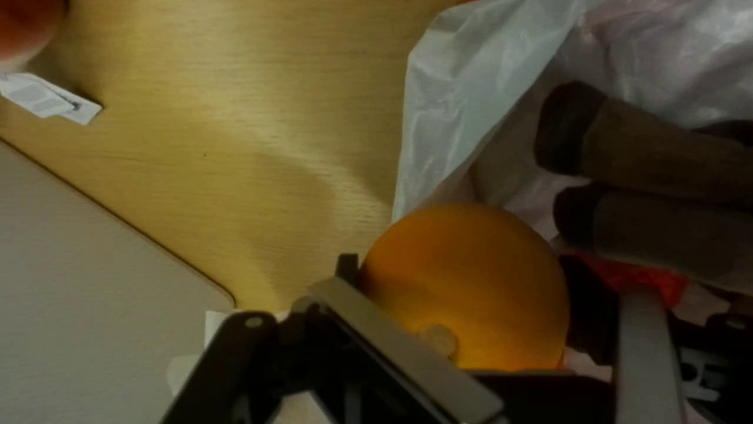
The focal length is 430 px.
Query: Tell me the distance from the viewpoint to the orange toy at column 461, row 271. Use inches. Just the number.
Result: 5.0
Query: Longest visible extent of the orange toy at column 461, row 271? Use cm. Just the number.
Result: 6.4
